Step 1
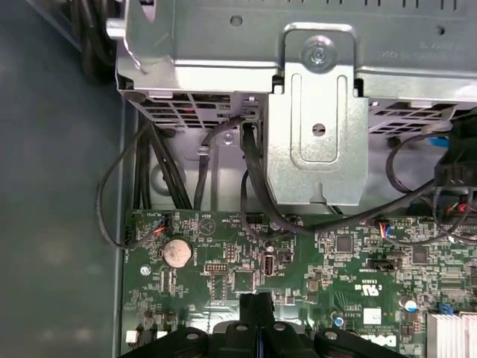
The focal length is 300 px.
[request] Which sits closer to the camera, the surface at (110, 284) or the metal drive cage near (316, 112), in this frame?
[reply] metal drive cage near (316, 112)
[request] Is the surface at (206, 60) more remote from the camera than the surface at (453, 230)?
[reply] nope
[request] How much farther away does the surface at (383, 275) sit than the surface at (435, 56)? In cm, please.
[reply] 7.9
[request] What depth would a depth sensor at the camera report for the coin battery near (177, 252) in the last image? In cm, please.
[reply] 21.3
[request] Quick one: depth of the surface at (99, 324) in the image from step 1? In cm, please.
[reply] 18.8
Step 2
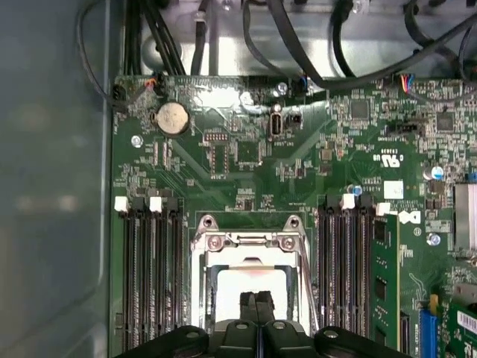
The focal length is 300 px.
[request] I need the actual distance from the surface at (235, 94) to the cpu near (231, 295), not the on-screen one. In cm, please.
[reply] 12.9
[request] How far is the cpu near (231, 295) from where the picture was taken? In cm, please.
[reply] 18.2
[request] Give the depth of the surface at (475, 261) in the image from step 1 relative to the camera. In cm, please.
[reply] 22.3
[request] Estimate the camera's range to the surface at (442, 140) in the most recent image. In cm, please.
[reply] 19.8
